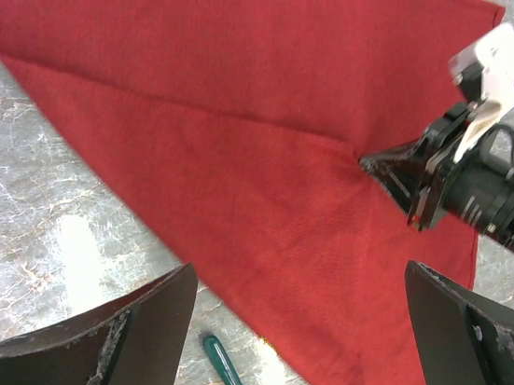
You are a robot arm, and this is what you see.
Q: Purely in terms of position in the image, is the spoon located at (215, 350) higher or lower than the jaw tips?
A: lower
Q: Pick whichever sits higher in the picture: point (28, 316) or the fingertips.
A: the fingertips
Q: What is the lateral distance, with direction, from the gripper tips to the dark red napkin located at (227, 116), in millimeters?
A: left by 65 millimeters
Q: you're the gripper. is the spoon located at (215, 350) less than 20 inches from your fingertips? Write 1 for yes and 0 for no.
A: 1
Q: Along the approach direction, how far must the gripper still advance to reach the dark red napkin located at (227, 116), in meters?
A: 0.198 meters
